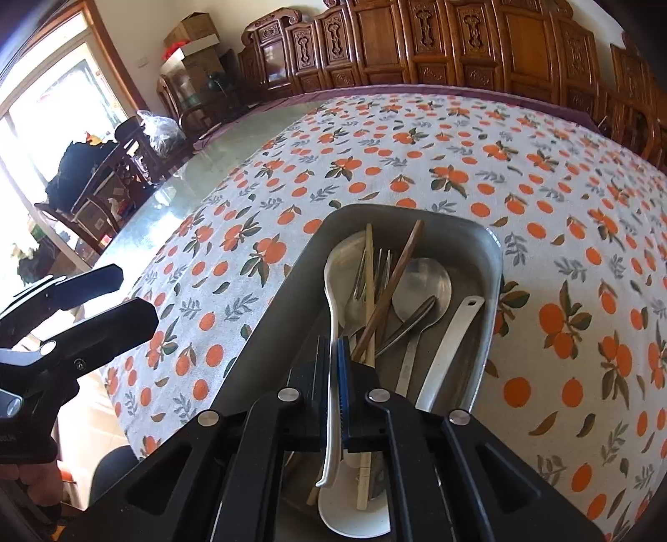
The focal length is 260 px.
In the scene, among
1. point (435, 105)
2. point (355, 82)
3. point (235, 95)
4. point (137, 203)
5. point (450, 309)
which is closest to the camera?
point (450, 309)

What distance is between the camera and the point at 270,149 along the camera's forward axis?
0.447 m

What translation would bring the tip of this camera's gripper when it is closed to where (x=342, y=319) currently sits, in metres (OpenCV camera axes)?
(0.006, -0.009, 0.051)

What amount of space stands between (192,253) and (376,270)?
0.850ft

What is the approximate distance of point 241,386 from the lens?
0.448 feet

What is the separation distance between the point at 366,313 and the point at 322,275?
1.84 inches

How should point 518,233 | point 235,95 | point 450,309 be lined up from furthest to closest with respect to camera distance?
point 235,95 > point 518,233 > point 450,309

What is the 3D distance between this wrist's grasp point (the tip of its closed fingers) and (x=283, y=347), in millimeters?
51

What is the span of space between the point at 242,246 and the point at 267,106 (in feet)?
4.746

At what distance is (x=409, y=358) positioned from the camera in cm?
15.8

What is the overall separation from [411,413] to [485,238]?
0.121 metres

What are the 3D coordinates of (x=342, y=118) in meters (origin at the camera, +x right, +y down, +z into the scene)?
(0.021, -0.337, 0.454)

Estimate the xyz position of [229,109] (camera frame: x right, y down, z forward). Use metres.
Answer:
(-0.707, -1.179, 1.371)

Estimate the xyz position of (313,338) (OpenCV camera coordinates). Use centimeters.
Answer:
(-1.4, 4.3, 18.9)

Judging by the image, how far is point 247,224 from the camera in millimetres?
309

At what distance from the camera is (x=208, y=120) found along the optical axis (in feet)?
4.291

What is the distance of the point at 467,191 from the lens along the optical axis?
0.236 m

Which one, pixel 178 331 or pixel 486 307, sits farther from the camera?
pixel 178 331

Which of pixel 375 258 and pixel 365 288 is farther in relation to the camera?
pixel 375 258

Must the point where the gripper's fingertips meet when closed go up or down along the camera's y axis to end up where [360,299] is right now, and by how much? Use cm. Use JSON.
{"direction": "up", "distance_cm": 2.4}

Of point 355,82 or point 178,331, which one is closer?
point 178,331

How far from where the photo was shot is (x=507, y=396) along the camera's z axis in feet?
0.409

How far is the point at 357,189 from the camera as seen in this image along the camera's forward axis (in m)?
0.285

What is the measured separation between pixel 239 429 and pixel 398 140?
39.3 centimetres

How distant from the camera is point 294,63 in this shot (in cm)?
111.4

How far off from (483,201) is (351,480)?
26.7 centimetres

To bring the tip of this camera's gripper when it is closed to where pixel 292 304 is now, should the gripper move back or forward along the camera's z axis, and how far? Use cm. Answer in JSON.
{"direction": "forward", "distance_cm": 3.8}
